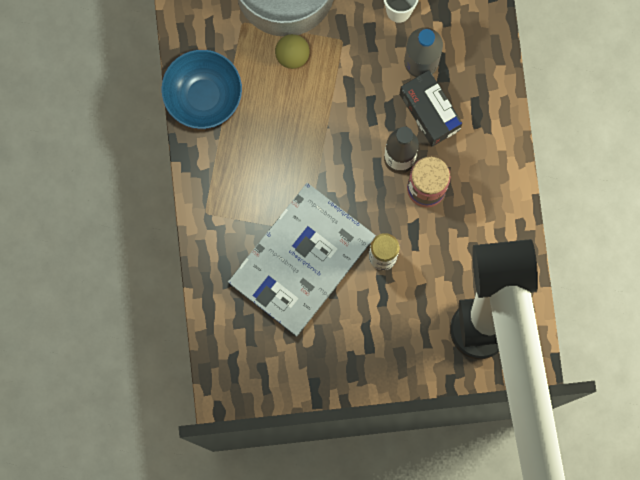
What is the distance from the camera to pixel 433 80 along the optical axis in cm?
345.8

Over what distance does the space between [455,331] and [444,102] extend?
43.5cm

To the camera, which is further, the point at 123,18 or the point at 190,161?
the point at 123,18

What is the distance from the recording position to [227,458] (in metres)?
4.05

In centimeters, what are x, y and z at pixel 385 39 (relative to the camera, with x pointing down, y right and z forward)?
(-39.1, 12.8, 354.0)

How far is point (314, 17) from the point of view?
11.352 ft

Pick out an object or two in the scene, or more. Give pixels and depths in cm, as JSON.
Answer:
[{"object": "box", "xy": [430, 108], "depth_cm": 345.0}]

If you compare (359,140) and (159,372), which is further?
(159,372)

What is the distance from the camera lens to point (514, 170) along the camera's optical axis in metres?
3.50

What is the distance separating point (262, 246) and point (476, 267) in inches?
25.97

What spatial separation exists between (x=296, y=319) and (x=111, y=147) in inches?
35.57

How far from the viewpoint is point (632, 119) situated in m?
4.15

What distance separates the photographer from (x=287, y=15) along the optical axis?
354.2cm

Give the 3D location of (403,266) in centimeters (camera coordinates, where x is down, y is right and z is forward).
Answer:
(5.1, 16.0, 347.7)

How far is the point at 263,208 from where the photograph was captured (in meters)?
3.49

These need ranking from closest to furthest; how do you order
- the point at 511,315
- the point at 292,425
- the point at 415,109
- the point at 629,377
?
the point at 511,315, the point at 292,425, the point at 415,109, the point at 629,377

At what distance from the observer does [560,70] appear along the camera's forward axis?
4168 mm

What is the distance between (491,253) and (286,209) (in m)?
0.68
